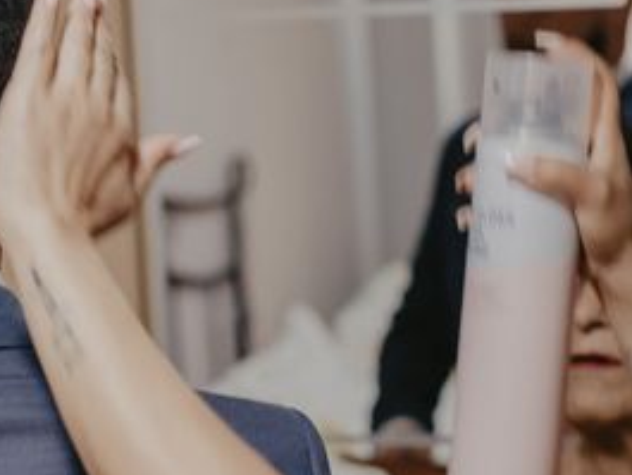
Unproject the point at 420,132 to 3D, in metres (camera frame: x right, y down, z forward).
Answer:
(0.09, -0.09, 1.59)

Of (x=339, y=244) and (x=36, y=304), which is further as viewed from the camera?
(x=339, y=244)

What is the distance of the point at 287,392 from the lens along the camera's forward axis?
1653 mm

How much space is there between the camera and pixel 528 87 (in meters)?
1.03

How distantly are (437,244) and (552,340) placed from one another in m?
0.58

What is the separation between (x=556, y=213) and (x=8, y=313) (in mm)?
309

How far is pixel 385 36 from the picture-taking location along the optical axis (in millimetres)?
1584

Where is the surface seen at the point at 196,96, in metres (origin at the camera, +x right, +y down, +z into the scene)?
(-0.11, -0.13, 1.64)

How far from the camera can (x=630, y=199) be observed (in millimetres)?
1159

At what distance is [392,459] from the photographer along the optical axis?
1626 millimetres

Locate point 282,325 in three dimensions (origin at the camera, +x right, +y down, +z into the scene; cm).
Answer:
(-3, 8, 165)

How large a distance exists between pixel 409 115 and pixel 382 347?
21 centimetres

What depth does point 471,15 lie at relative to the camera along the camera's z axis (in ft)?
5.12

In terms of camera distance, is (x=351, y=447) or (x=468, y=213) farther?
(x=351, y=447)

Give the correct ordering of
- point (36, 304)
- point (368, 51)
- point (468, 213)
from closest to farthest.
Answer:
point (36, 304) → point (468, 213) → point (368, 51)

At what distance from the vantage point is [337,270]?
1.62m

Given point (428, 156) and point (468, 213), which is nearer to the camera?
point (468, 213)

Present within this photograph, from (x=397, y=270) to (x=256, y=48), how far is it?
0.23 meters

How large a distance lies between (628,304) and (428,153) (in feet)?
1.37

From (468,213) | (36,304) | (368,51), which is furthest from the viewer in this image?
(368,51)

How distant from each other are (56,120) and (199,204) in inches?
29.3

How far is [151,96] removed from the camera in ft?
5.35

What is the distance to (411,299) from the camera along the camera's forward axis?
1.61 metres
